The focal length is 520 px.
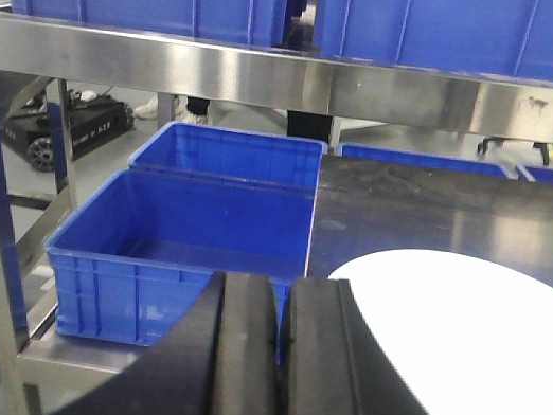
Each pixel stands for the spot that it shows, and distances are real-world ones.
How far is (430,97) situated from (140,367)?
511 mm

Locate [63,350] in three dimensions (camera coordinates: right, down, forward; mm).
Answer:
(-348, 234, 860)

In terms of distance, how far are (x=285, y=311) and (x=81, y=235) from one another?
902 mm

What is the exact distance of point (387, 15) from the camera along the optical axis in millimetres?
553

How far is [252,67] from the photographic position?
21.59 inches

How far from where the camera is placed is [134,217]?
3.797 ft

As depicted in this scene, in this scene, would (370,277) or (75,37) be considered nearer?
(370,277)

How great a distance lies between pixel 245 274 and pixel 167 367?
0.120 ft

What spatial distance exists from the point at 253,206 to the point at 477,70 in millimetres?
628

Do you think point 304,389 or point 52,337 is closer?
point 304,389

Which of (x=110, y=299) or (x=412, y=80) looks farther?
(x=110, y=299)

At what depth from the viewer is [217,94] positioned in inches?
22.27

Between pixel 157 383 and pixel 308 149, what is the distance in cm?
114.4

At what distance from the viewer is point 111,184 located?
106.5 cm

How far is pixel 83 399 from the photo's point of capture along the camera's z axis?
0.225 feet

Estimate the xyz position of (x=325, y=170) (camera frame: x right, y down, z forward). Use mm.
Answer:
(53, -39, 567)

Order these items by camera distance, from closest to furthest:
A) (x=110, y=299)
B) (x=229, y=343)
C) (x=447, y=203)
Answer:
(x=229, y=343) → (x=447, y=203) → (x=110, y=299)

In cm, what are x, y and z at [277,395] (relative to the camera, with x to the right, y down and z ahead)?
(0.0, 3.0, 8.4)

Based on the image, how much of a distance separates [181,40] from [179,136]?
0.709 meters

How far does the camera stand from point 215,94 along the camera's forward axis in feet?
1.857

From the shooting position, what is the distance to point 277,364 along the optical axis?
9.1cm

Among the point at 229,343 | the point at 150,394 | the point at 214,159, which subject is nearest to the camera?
the point at 150,394

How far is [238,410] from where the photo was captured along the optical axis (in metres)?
0.079
